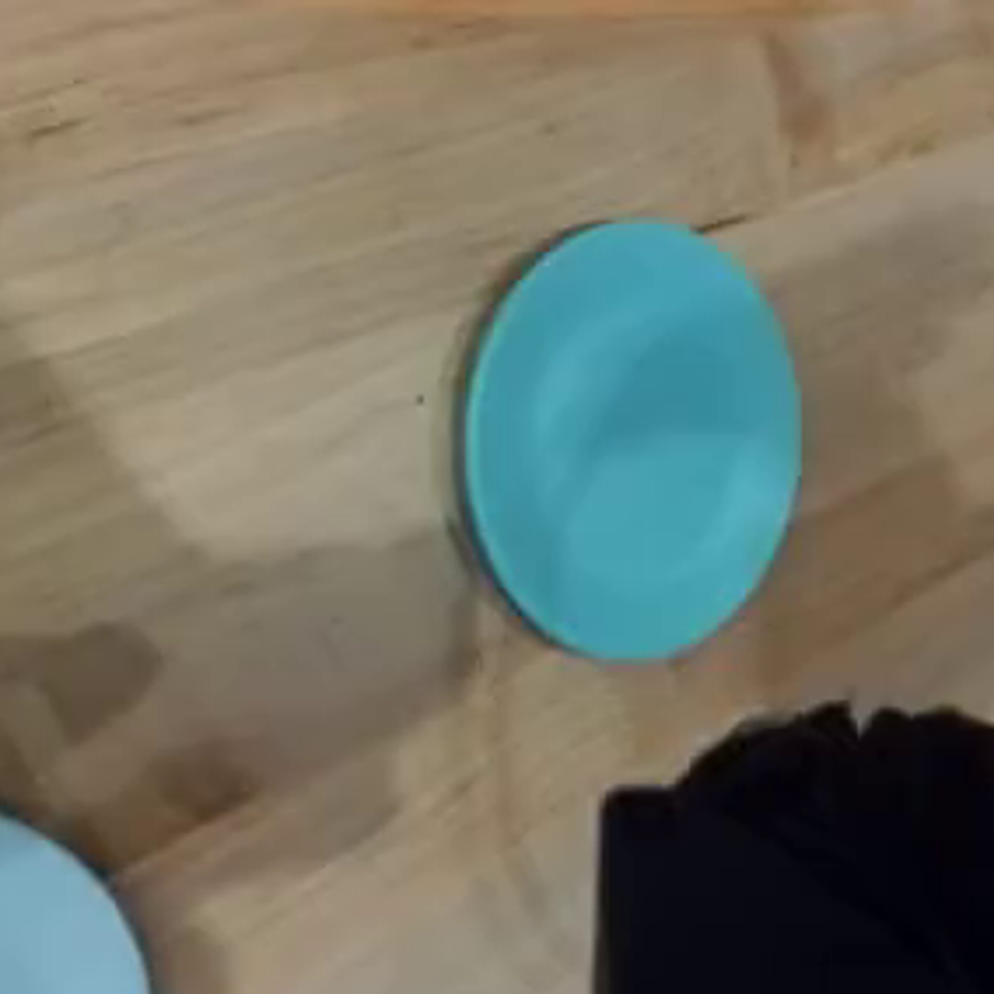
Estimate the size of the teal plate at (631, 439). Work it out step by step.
Real size ≈ 11.5 cm
Opposite edges: (626, 222), (626, 663)
Size in the image = 663 - 222 = 441 px
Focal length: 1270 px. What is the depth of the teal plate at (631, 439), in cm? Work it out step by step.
Depth = focal length * real size / size in the image = 1270 * 11.5 / 441 = 33.1 cm
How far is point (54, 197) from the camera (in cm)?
25.1
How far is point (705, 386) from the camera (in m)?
0.35
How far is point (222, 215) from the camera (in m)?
0.27
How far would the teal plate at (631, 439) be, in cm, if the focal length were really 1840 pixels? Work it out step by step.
Depth = focal length * real size / size in the image = 1840 * 11.5 / 441 = 48.0 cm
